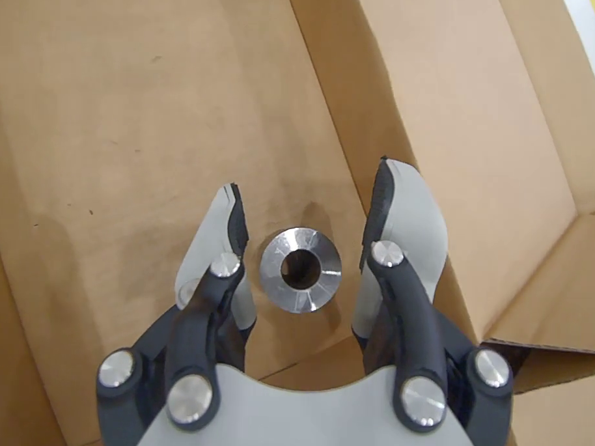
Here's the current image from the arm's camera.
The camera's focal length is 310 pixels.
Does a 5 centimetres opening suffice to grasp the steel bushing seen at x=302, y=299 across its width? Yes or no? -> yes
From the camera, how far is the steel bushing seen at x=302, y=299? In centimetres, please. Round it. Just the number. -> 14
